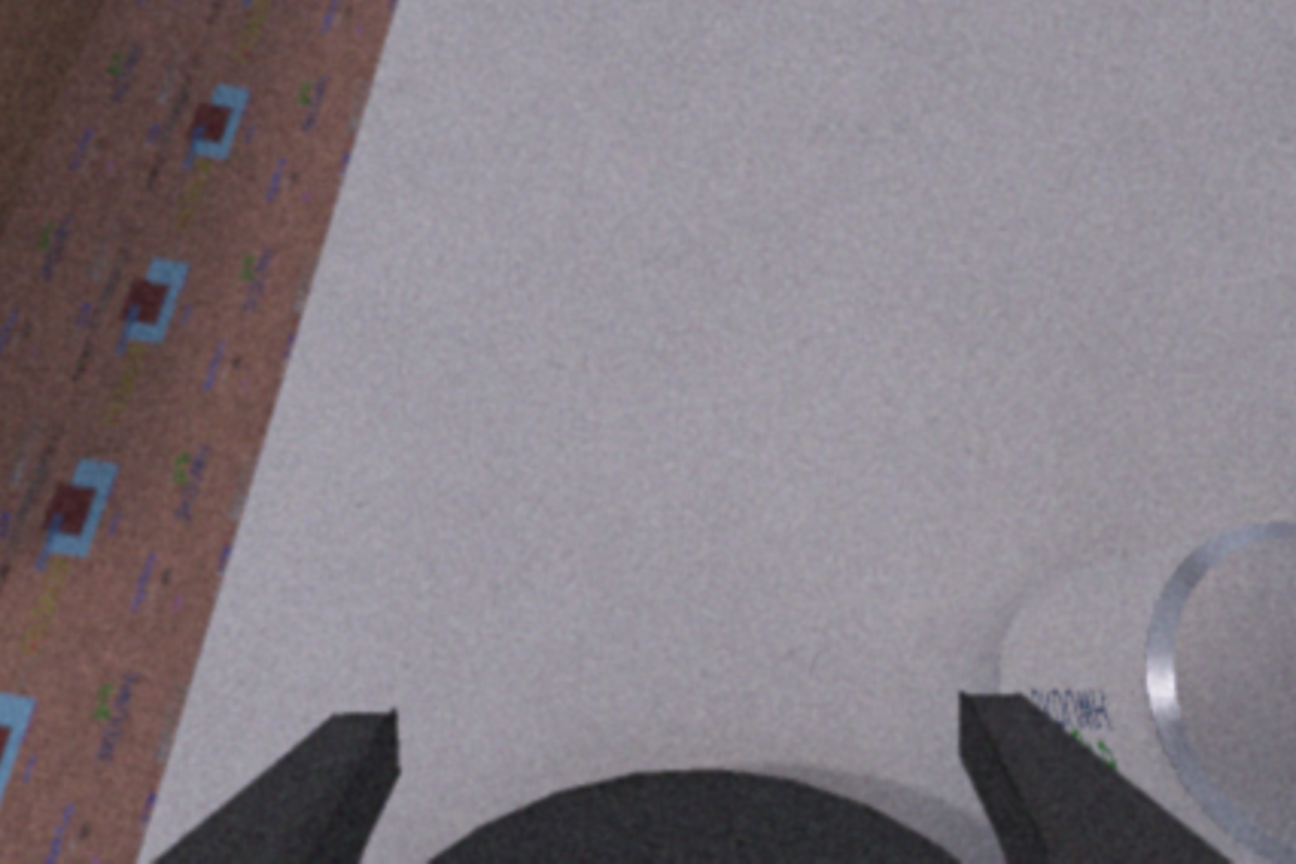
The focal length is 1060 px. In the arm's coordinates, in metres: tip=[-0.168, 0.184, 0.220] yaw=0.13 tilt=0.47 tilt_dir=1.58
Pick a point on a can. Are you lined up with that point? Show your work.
Can: at (1261, 692)
Spot straight below the gripper: (650, 708)
Gap right in the picture: about 0.130 m
Gap up in the picture: about 0.002 m
Picture right, in the arm's axes = (cos(yaw), sin(yaw)) = (cos(0.13), sin(0.13)) = (0.992, 0.130)
Picture up, in the arm's axes = (-sin(yaw), cos(yaw)) = (-0.130, 0.992)
Move = gap right * picture right + gap up * picture up = 0.130 * (0.992, 0.130) + 0.002 * (-0.130, 0.992) = (0.129, 0.019) m
Target = tip + move = (-0.168, 0.184) + (0.129, 0.019) = (-0.039, 0.203) m
Length of the move = sqrt(0.129^2 + 0.019^2) = 0.130 m
Lined up (within 0.02 m)? 0.130 >= 0.02, so no
